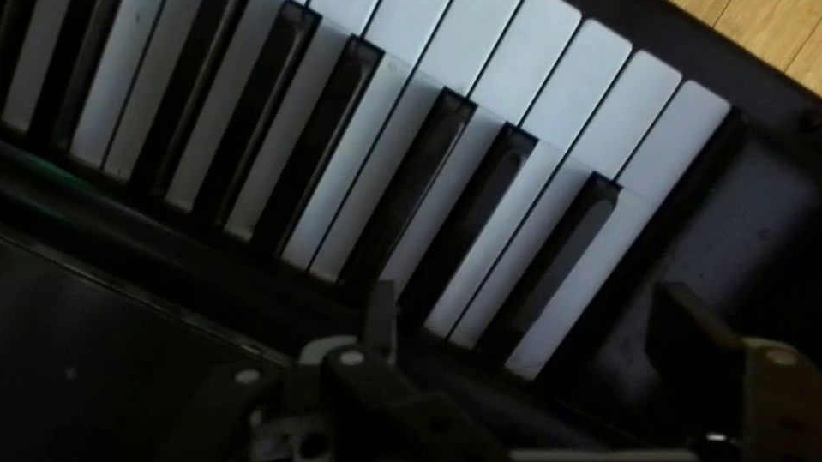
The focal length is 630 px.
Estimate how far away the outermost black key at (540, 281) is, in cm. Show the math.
Real size ≈ 9.5 cm
Edges: (489, 357), (610, 180)
Apparent size = √((610 − 489)² + (357 − 180)²) = 214 px
Distance = focal length × real size ÷ apparent size = 630 × 9.5 ÷ 214 = 28.0 cm
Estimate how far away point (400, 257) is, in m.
0.28
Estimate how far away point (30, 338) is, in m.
0.19
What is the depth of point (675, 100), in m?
0.25
